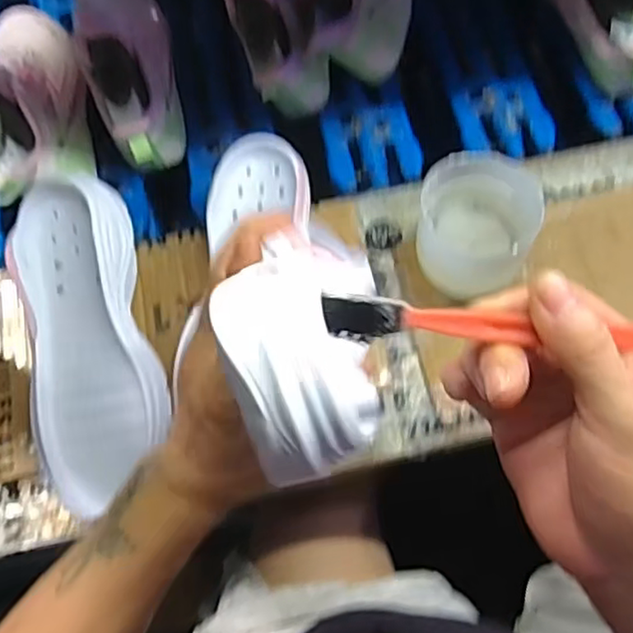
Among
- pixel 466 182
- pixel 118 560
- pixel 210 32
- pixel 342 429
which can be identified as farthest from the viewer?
pixel 210 32

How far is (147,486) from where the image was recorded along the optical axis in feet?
1.231

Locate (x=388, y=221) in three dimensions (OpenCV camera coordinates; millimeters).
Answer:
(66, -86, 572)

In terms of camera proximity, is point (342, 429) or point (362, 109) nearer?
point (342, 429)

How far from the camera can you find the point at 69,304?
520mm

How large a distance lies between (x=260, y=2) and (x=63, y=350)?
370 millimetres

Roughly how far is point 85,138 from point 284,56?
0.208m

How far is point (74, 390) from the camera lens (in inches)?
20.05

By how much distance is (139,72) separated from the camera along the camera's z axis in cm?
61.5

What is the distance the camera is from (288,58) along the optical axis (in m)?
0.613

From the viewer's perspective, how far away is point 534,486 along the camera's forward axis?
26.6 cm

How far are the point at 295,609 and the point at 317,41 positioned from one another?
0.514 metres

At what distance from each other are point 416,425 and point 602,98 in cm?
39.9

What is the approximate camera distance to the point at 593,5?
1.872 feet

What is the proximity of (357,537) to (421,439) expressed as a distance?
0.600 ft

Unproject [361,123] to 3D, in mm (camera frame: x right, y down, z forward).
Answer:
(47, -197, 642)

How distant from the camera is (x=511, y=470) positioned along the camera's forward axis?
11.00 inches

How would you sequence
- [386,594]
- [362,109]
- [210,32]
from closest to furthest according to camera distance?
1. [386,594]
2. [362,109]
3. [210,32]

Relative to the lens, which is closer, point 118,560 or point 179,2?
point 118,560

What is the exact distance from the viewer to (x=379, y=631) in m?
0.408

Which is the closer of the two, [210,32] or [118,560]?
[118,560]

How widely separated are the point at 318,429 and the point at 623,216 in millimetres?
441

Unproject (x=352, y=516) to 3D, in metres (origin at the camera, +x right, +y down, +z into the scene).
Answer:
(0.038, 0.201, 0.654)
